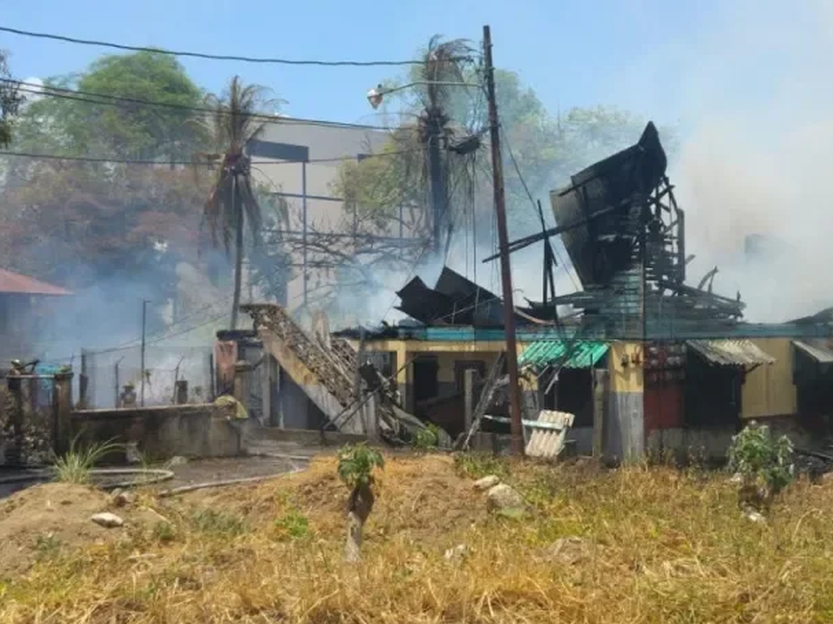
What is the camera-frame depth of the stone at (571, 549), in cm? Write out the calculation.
Edge pixels: (547, 551), (589, 551)
Actual span across the line of sight ≈ 37.9 cm
Span in pixels = 589 - 547 = 42 px
Focal length ≈ 970 px
Distance from the camera = focal length × actual span / span in pixels = 970 × 37.9 / 42 = 875.3 cm
